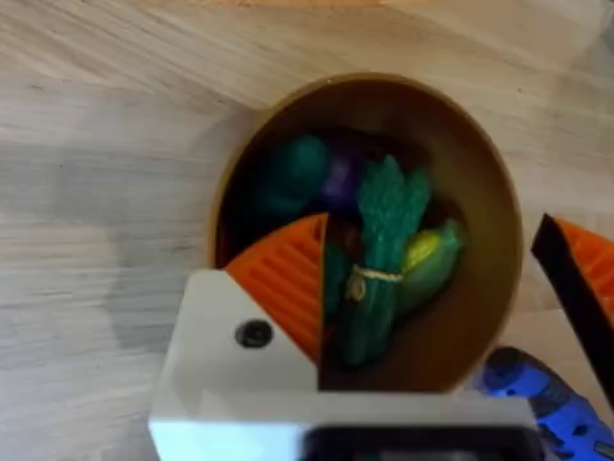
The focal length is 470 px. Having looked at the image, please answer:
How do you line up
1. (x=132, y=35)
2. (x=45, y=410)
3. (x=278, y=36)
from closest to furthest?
(x=45, y=410) → (x=132, y=35) → (x=278, y=36)

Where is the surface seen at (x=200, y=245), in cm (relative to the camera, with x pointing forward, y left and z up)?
(26.2, 6.0, -0.8)

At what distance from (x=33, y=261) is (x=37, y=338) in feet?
0.118

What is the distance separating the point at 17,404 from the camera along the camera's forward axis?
21.3cm

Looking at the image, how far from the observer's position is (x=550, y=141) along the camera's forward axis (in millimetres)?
436

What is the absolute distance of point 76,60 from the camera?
0.239 metres

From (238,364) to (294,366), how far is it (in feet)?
0.042

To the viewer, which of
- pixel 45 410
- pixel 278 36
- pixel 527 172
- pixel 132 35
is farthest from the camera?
pixel 527 172

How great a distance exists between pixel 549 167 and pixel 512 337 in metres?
0.166

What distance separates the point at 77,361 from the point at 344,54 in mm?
251

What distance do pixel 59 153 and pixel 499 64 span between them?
359 millimetres

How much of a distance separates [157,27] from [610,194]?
0.461 m

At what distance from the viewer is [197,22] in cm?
27.3

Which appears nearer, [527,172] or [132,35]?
[132,35]

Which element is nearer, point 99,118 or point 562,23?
point 99,118

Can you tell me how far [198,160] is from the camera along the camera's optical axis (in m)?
0.266

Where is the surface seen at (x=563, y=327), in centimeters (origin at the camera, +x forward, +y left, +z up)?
(41.6, -23.1, -8.7)

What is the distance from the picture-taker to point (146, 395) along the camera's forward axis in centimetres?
24.0

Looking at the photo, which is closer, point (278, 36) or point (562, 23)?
point (278, 36)

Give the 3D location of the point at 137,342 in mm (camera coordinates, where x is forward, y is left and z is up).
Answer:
(241, 87, -58)

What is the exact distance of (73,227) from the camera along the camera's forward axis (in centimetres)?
23.1

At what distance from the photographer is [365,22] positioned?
337mm

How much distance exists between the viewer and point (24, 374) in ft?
0.708
